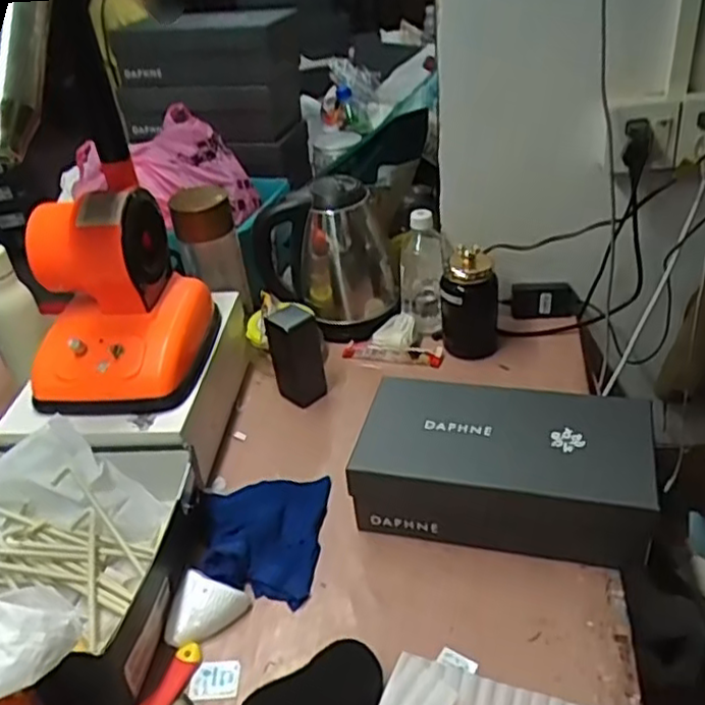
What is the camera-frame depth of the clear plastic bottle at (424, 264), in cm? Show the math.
Opposite edges: (428, 209), (417, 334)
Physical span across the line of sight ≈ 18.1 cm
Span in pixels = √((428 - 417)² + (334 - 209)²) = 125 px
Focal length ≈ 710 px
Depth = focal length · physical span / span in pixels = 710 · 18.1 / 125 = 102.8 cm
